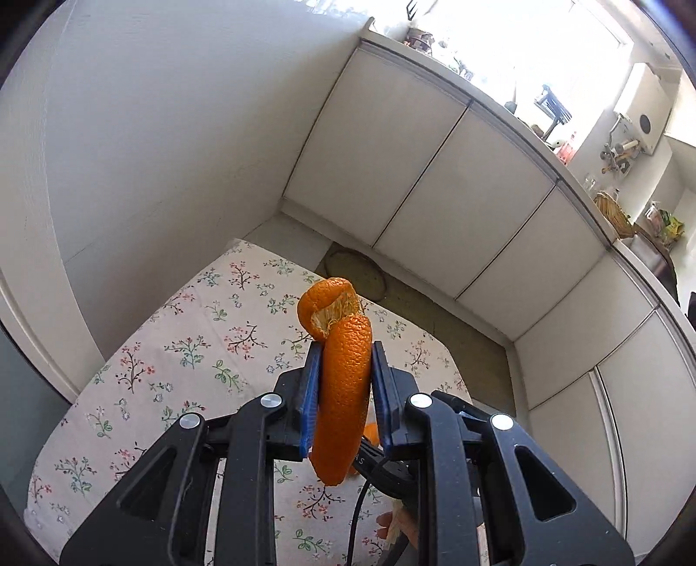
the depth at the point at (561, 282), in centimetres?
Maybe 84.7cm.
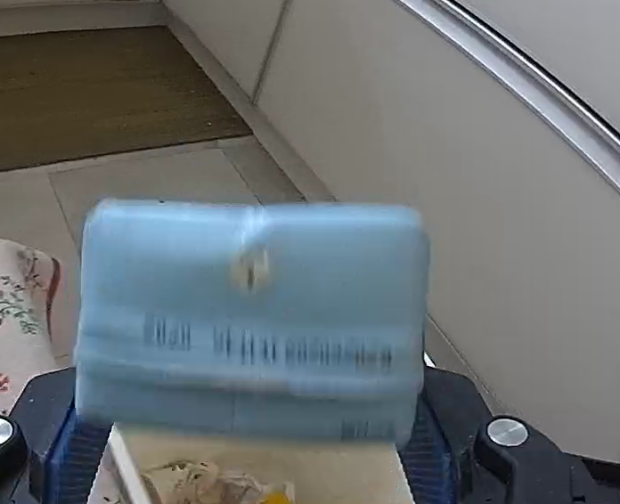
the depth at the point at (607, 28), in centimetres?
Maybe 41.1cm.
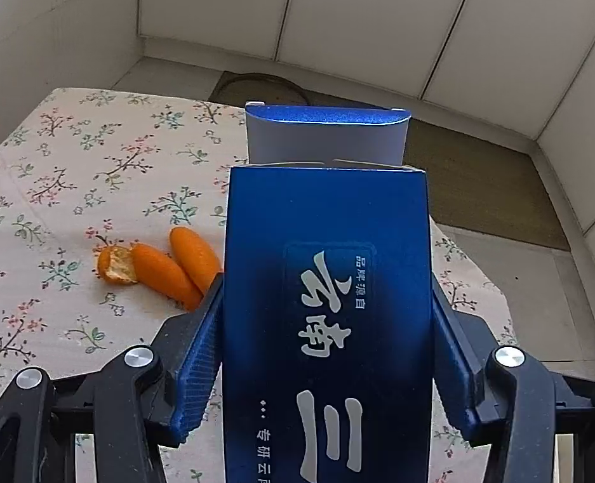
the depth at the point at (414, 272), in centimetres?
Maybe 10.0cm.
